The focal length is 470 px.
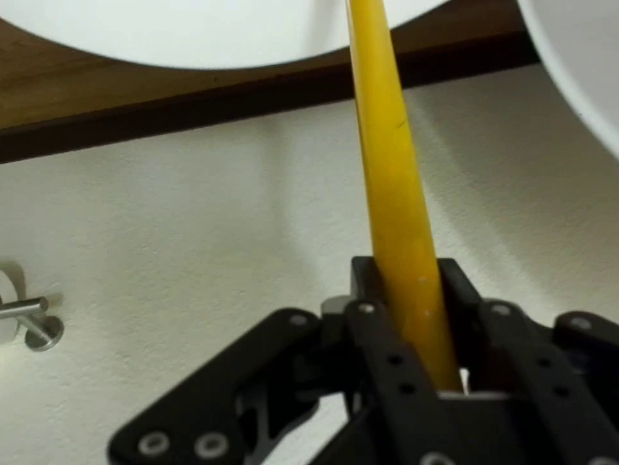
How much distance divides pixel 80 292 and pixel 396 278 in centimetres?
65.6

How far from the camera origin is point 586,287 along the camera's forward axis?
1.918 ft

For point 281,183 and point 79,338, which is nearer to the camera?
point 79,338

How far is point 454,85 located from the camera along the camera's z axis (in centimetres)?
85.5

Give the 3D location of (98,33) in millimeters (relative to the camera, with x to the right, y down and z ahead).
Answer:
(-184, -174, 421)

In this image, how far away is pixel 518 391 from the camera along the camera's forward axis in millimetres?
93

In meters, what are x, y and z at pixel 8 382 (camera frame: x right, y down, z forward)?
(-0.391, 0.195, 0.626)

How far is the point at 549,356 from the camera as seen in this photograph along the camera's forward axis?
9.8 centimetres

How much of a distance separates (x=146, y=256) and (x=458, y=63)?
66.1 cm

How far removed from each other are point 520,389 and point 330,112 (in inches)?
31.64

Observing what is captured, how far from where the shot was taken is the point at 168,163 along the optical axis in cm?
82.9

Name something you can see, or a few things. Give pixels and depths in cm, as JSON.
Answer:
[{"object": "handle", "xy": [389, 148], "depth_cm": 17.5}]

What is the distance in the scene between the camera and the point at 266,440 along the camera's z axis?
106 millimetres

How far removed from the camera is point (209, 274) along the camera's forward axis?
0.68m

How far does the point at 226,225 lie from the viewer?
726 mm

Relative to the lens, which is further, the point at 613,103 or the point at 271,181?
the point at 271,181

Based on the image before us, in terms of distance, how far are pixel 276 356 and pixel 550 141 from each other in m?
0.77

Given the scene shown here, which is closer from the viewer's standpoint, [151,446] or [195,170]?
[151,446]
